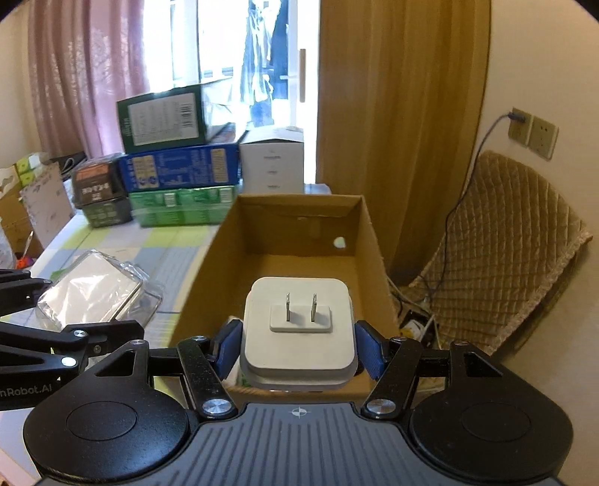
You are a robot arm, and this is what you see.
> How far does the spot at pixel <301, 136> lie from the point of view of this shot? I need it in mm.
542 millimetres
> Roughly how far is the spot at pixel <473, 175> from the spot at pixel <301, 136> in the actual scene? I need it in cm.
48.0 centimetres
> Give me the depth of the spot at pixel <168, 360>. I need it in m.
0.082 metres
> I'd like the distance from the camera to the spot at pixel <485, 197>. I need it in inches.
23.9 inches
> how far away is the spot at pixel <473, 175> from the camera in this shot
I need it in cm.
63.0 centimetres
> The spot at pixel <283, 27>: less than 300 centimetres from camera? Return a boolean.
True
